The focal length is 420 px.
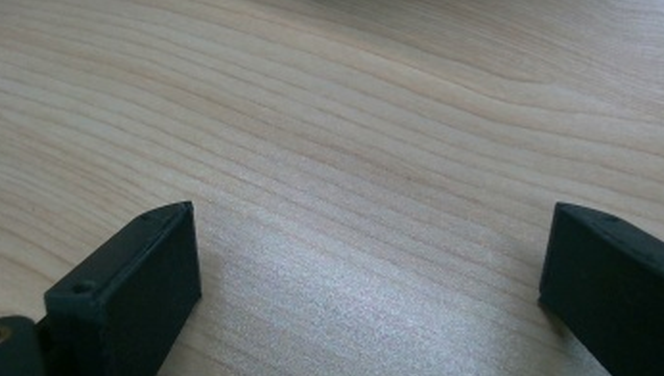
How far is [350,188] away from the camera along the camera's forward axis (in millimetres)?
117

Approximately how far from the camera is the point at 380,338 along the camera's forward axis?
0.320ft

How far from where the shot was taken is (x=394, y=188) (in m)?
0.116

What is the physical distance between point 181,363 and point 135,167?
5.7 cm

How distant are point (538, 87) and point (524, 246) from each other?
56mm

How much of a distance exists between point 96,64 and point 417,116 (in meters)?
0.108

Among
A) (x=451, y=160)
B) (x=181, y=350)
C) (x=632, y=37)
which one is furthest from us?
(x=632, y=37)

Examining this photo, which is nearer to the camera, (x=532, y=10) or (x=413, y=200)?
(x=413, y=200)

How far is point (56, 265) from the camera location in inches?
4.20

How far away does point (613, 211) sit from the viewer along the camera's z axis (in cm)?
11.2

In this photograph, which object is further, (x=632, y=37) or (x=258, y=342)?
(x=632, y=37)

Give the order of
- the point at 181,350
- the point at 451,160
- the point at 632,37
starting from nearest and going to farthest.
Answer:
1. the point at 181,350
2. the point at 451,160
3. the point at 632,37

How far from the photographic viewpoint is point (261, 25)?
14.8cm

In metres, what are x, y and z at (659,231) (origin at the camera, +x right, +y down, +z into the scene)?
(0.087, 0.011, 0.109)

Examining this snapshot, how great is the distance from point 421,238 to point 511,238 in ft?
0.078

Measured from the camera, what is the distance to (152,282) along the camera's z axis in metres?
0.069

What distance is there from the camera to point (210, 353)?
0.096m

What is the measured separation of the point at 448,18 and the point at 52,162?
0.136 m

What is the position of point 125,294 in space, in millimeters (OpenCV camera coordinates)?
(-30, 16, 61)

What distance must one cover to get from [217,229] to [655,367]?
95 millimetres

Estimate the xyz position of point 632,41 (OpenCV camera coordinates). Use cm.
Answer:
(10.3, -5.0, 14.2)

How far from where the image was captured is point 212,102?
13.2 cm

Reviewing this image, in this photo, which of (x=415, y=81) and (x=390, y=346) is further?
(x=415, y=81)
